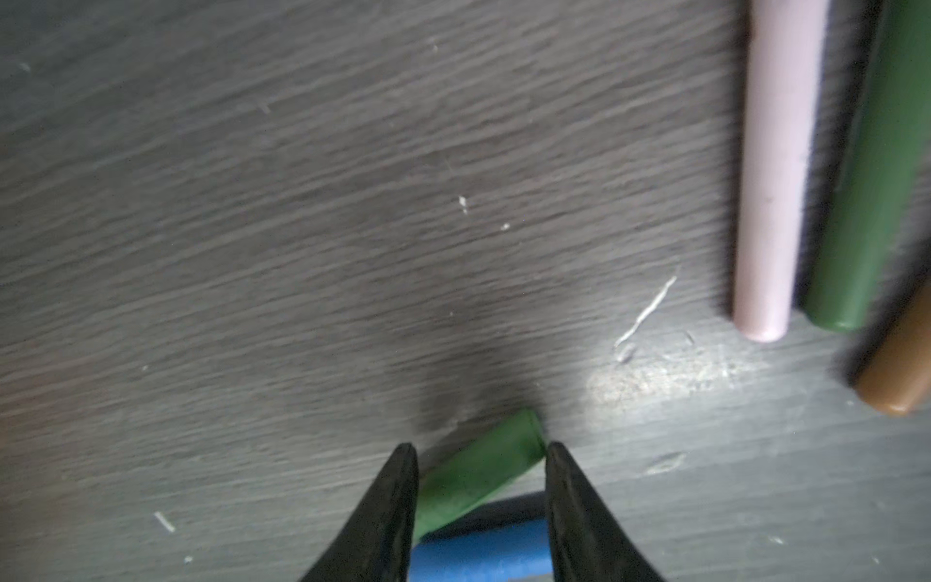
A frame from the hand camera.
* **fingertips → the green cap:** 0.3 centimeters
